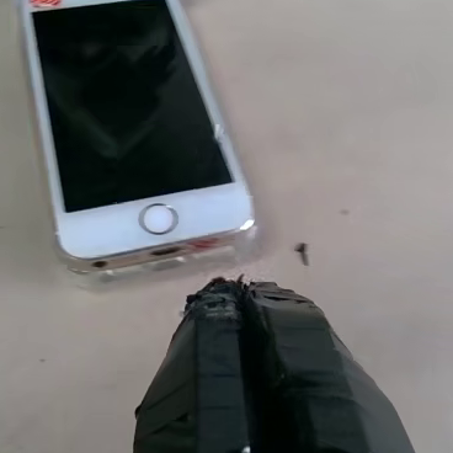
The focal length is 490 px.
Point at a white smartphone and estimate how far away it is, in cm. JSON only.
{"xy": [148, 182], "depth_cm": 15.4}
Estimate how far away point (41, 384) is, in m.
0.136
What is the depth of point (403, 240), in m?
0.163
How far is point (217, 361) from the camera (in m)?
0.067
